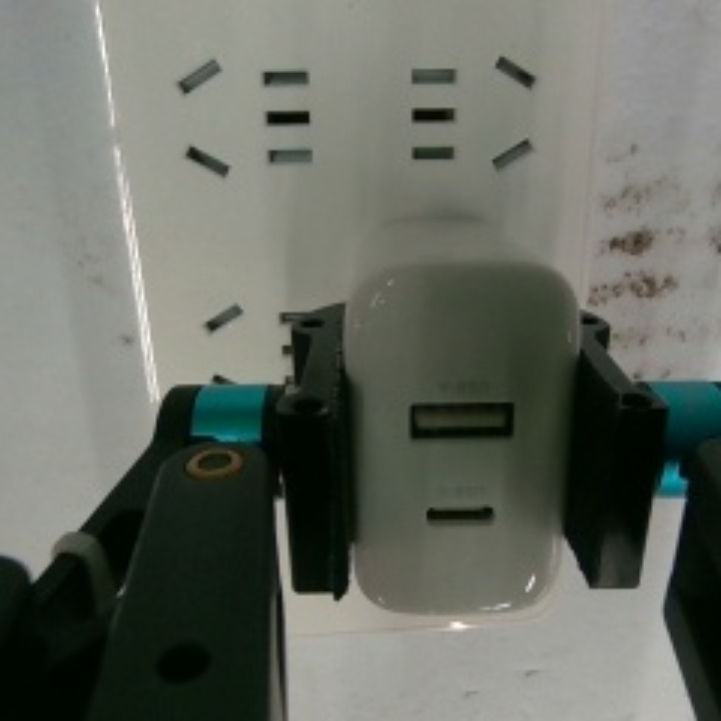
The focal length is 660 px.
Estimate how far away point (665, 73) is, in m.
0.141
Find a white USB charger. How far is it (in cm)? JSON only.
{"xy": [461, 452], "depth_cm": 9.2}
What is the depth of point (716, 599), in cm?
7.1
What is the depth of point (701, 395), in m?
0.090
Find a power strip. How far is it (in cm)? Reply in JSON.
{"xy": [355, 124], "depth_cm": 11.3}
